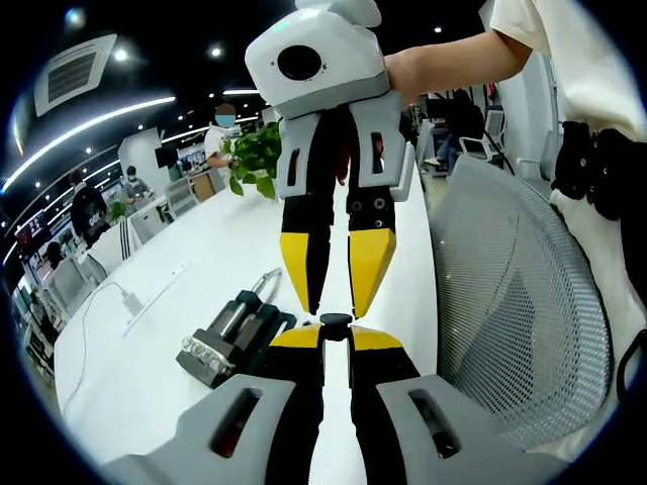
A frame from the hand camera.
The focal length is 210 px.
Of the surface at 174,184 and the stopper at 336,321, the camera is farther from the surface at 174,184.
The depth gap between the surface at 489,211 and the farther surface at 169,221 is 255.1 cm.
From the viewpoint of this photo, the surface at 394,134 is 10.5 cm away.
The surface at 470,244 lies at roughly 25.7 cm from the camera.
